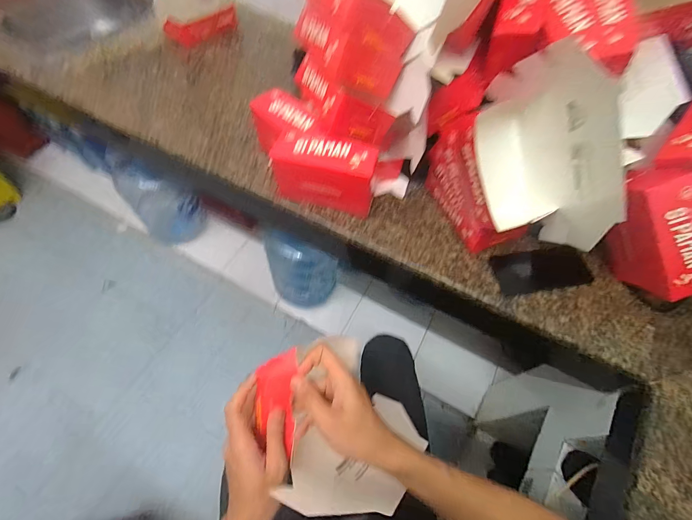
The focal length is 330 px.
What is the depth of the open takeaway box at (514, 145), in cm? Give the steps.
Opposite edges: (571, 37), (571, 246)
True span ≈ 32.3 cm
Span in the image = 246 − 37 = 209 px
Distance from the camera = focal length × true span / span in the image = 330 × 32.3 / 209 = 51.0 cm
